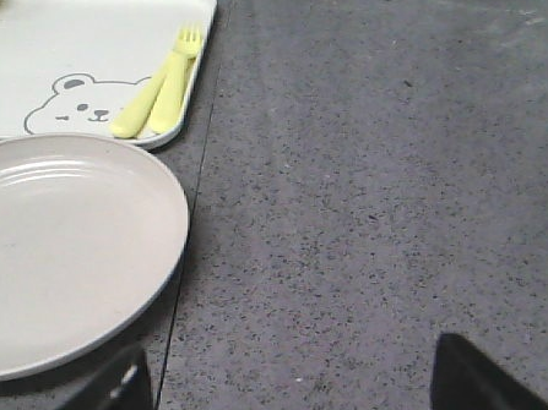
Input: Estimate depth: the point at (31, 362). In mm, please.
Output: 324 mm
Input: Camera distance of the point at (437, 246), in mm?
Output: 388 mm
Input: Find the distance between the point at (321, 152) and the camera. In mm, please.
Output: 461 mm
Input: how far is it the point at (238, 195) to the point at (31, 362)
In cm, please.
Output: 17.2 cm
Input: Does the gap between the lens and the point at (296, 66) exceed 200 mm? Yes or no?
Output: Yes
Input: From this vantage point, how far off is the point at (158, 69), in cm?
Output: 54.5 cm
